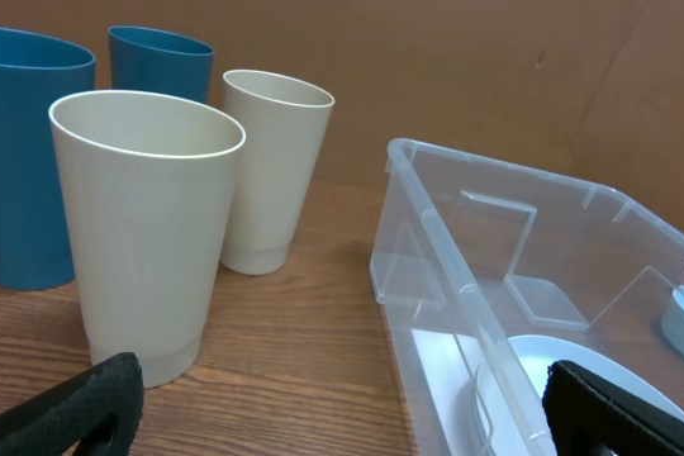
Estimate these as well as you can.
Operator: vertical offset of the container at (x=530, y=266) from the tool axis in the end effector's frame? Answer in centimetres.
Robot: down: 18.2 cm
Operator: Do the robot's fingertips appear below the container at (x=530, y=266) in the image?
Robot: yes
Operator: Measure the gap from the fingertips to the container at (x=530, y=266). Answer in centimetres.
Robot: 44.8 cm
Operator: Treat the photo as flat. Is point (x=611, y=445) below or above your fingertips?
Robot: below
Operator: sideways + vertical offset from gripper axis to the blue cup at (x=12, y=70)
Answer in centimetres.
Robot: left: 18.2 cm; up: 5.3 cm
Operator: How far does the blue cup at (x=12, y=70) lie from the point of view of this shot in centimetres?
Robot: 22.1 cm
